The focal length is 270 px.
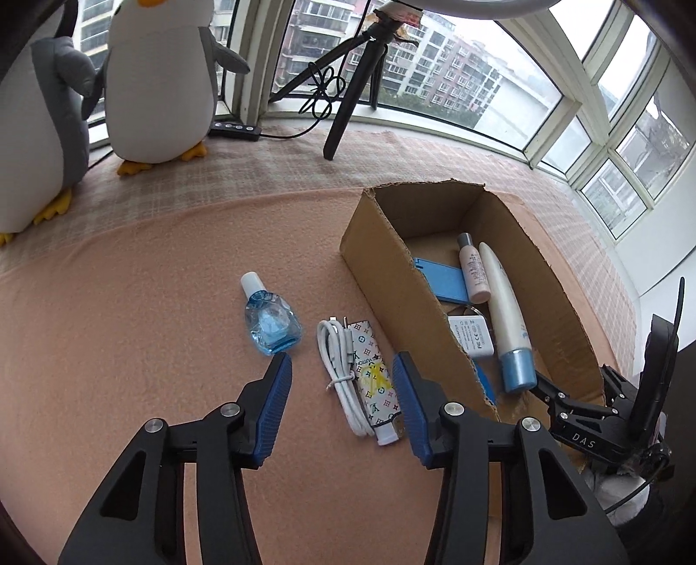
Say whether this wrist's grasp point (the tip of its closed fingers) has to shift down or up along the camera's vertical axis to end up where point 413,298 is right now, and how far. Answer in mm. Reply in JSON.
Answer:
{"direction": "up", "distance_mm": 29}

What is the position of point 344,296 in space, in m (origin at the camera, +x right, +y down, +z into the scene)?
(0.001, 0.006, 0.193)

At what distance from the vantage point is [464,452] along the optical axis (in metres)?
0.055

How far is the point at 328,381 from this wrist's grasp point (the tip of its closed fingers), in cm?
3.6

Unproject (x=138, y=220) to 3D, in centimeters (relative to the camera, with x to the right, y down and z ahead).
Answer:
(-17.4, -5.8, 17.3)

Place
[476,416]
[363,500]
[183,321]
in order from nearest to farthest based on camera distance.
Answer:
[476,416] → [363,500] → [183,321]

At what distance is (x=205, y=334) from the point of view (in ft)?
0.487

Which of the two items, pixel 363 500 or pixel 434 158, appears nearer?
pixel 363 500

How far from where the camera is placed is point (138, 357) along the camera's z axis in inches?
4.94

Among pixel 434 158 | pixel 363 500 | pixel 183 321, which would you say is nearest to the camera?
pixel 363 500

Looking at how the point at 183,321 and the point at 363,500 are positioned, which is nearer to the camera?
the point at 363,500

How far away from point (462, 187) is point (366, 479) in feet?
0.802

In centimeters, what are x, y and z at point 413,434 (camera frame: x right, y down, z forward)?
(2.3, 4.8, 7.7)

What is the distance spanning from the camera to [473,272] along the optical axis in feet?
0.679

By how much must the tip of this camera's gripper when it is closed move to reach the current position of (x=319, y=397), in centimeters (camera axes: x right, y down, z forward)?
(-1.4, 3.0, 2.0)

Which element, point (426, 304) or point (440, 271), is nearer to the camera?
point (426, 304)

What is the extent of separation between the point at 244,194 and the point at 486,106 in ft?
2.017

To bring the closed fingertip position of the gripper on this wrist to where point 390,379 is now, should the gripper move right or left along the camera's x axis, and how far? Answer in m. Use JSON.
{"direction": "right", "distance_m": 0.030}

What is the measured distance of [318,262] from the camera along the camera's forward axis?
0.202m

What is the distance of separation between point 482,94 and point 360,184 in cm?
47.5

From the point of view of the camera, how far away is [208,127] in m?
0.216

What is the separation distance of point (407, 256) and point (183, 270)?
149 millimetres

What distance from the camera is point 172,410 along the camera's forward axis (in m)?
0.119

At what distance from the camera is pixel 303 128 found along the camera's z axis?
0.314 m

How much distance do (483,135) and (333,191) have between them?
579 millimetres

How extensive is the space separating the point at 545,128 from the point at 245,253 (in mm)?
977

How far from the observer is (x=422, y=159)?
0.367 meters
